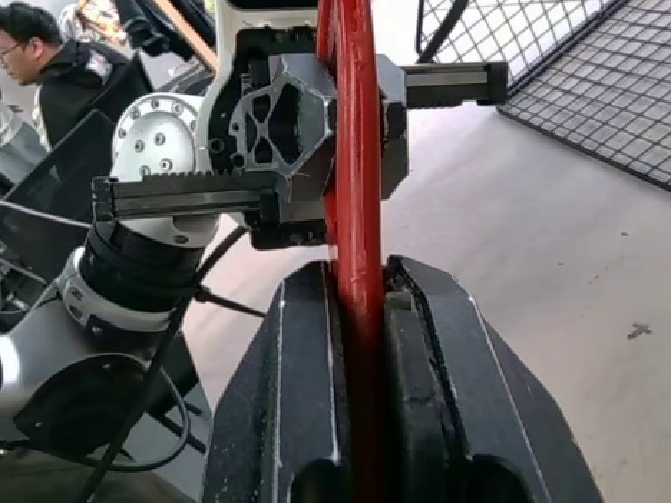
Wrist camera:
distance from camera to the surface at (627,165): 11.0 inches
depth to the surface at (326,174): 4.5 inches
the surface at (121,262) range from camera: 10.9 inches
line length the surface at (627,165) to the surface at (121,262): 9.9 inches
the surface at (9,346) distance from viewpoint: 11.6 inches
